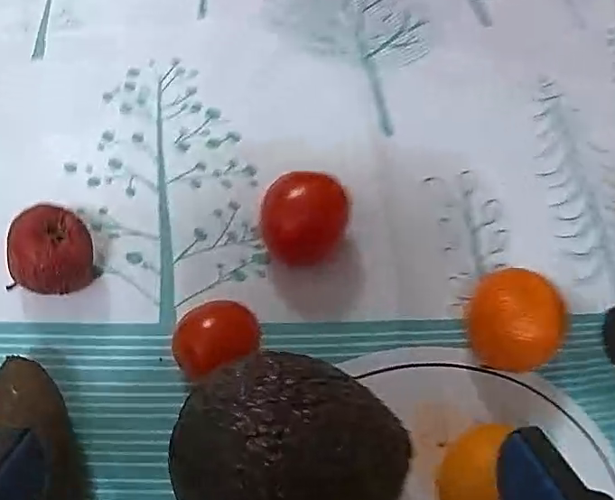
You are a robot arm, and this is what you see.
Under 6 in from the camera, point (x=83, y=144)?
nope
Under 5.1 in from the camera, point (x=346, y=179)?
nope
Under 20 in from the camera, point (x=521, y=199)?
yep
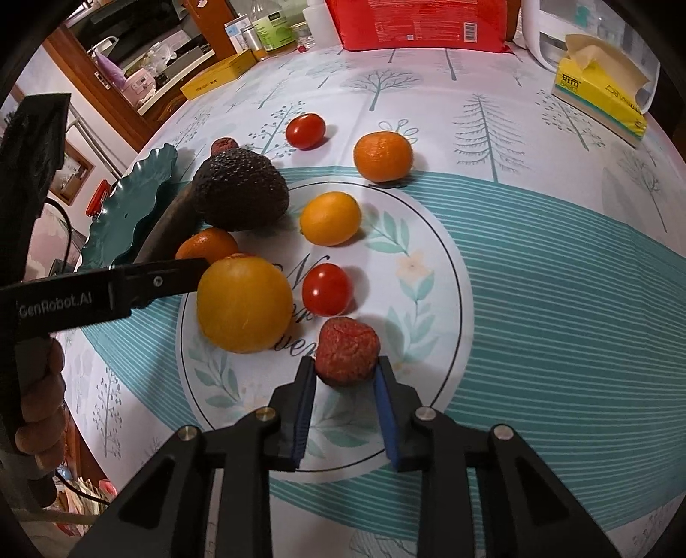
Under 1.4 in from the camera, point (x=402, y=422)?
nope
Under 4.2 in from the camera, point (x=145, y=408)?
nope
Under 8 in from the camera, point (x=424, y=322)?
yep
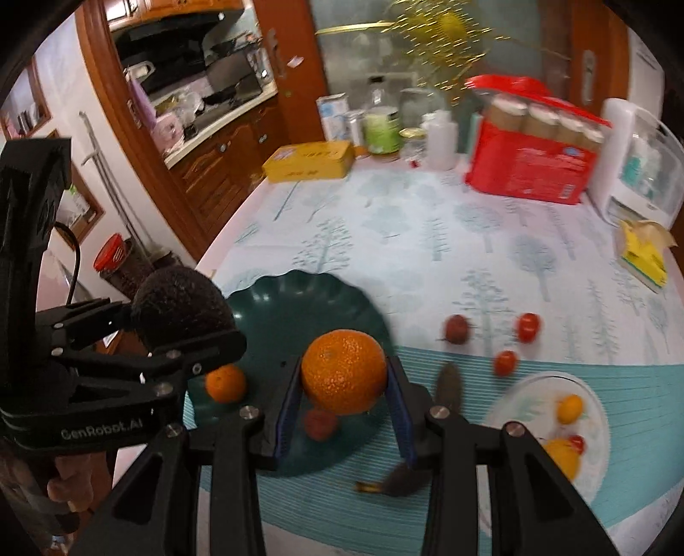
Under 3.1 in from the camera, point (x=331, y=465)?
nope
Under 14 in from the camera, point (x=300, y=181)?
nope
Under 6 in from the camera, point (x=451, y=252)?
nope
